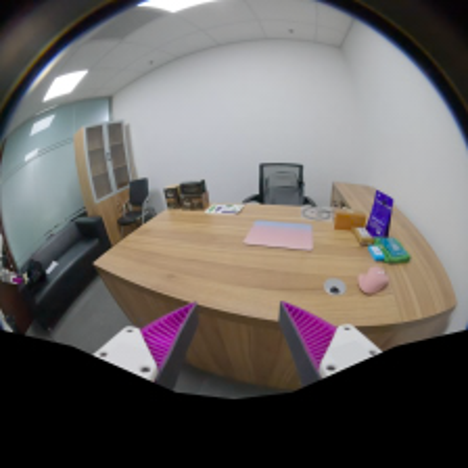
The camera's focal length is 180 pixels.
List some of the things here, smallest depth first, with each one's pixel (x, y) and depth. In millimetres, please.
1. pink computer mouse: [375, 281]; 380 mm
2. purple package: [379, 222]; 584 mm
3. orange box: [343, 220]; 683 mm
4. pink desk mat: [281, 235]; 720 mm
5. white cable: [310, 212]; 899 mm
6. colorful paper sheet: [226, 209]; 1030 mm
7. brown cardboard box: [191, 203]; 1067 mm
8. brown cardboard box: [172, 195]; 1093 mm
9. black chair: [278, 182]; 1532 mm
10. wooden glass-door cabinet: [101, 151]; 1815 mm
11. black chair: [138, 191]; 2314 mm

